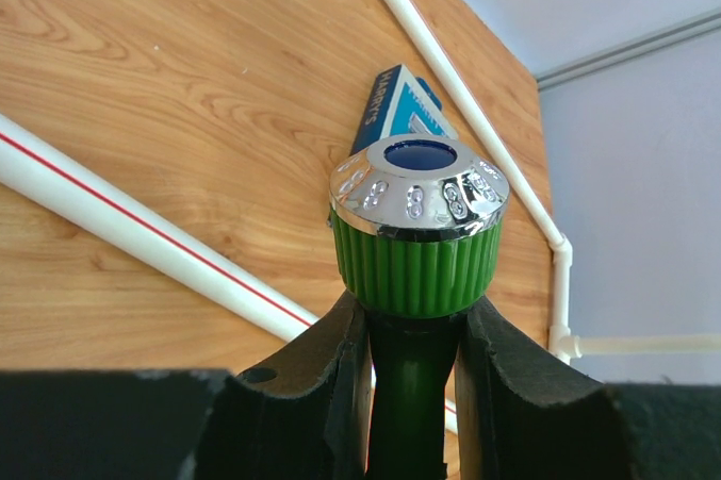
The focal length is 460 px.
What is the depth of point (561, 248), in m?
0.822
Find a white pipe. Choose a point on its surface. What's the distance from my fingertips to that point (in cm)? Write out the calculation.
Where the fingertips would meet: at (416, 283), depth ≈ 14.9 cm
White pipe: at (2, 150), depth ≈ 19.8 cm
Ahead = object depth - fingertip depth = 19.8 - 14.9 = 4.9 cm
Right of the fingertips ≈ -18.0 cm
Down from the fingertips ≈ -5.2 cm
Distance = √(ahead² + right² + down²) = √(4.9² + (-18.0)² + (-5.2)²) = 19.4 cm
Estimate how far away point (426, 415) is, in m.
0.105
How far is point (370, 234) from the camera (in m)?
0.088
